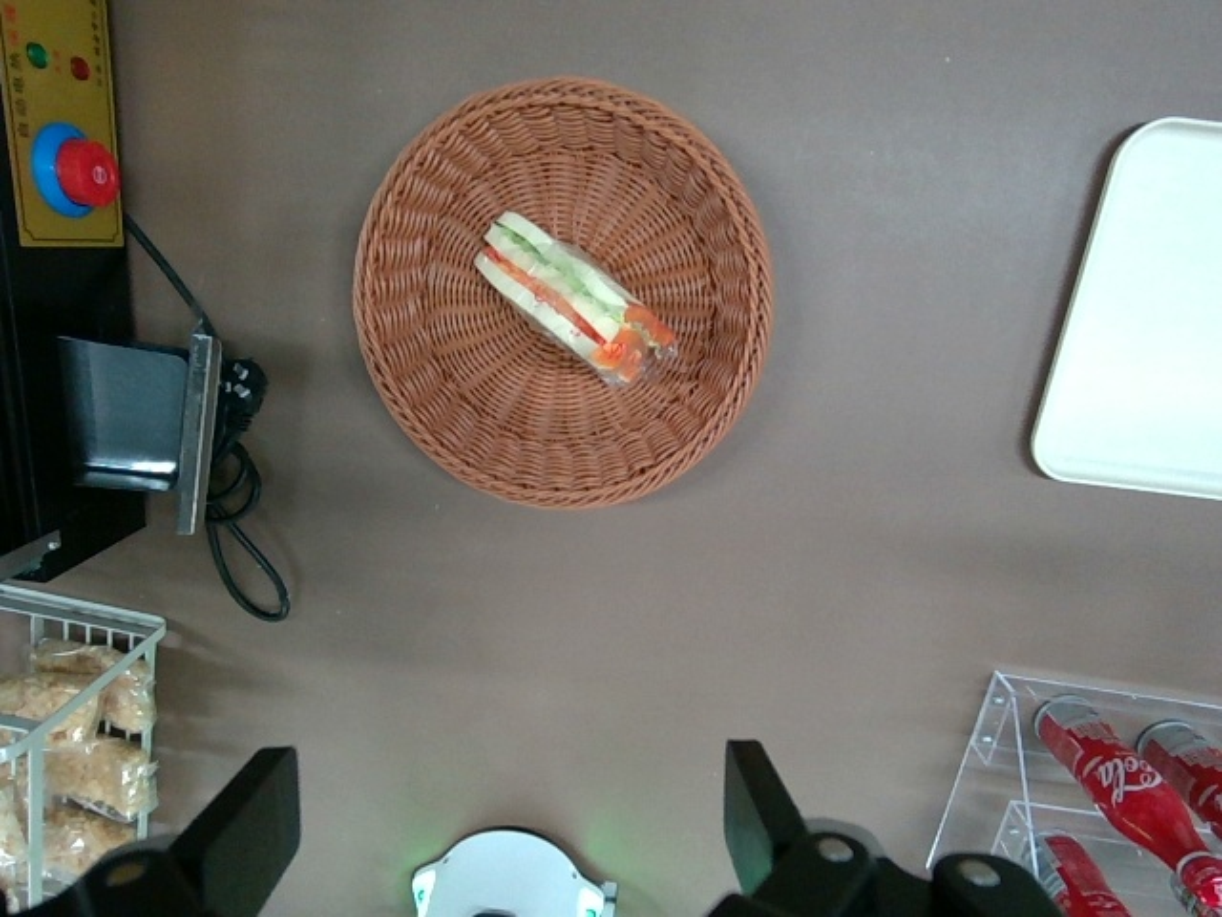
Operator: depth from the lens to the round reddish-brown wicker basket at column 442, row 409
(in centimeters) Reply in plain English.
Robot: The distance between the lens and the round reddish-brown wicker basket at column 442, row 409 is 56 cm.
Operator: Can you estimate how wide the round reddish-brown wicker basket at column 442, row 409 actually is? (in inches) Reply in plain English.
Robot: Side to side, the width of the round reddish-brown wicker basket at column 442, row 409 is about 12 in.
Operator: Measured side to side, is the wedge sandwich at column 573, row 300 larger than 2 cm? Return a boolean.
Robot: true
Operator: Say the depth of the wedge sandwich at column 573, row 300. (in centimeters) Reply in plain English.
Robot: Along the camera's viewing axis, the wedge sandwich at column 573, row 300 is 48 cm out.
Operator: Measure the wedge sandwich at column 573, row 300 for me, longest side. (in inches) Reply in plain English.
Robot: At full length, the wedge sandwich at column 573, row 300 measures close to 6 in.
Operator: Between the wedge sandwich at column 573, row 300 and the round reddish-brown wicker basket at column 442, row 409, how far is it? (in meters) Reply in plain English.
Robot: The round reddish-brown wicker basket at column 442, row 409 and the wedge sandwich at column 573, row 300 sit about 0.15 m from each other.
